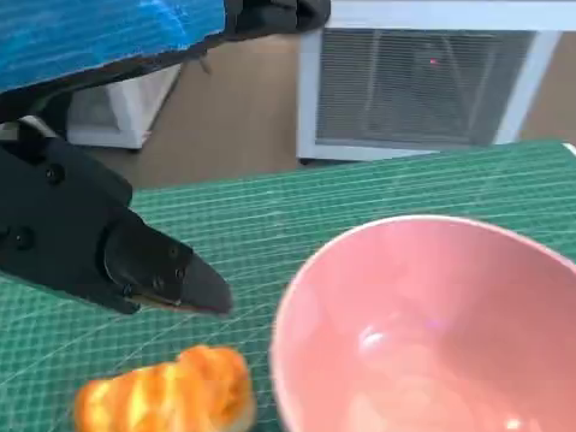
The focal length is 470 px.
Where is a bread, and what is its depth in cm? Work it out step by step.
Location: (164, 404)
Endpoints: (75, 401), (255, 401)
Apparent size = 255 - 75 = 180 px
Physical size ≈ 11.8 cm
Distance from the camera = focal length · physical size / apparent size = 470 · 11.8 / 180 = 30.8 cm
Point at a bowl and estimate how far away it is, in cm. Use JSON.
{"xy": [455, 342], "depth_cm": 33.0}
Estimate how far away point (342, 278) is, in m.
0.32
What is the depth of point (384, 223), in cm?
31.5
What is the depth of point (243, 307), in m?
0.39
